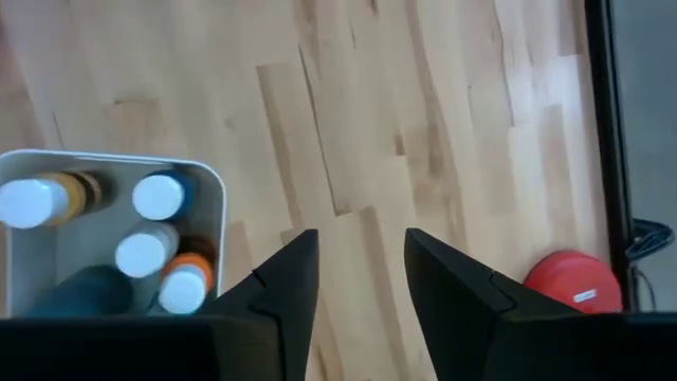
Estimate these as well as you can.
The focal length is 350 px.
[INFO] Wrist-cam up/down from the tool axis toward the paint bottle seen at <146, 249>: down
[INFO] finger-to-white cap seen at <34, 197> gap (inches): 8
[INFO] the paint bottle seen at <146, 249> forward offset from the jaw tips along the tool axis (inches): 3
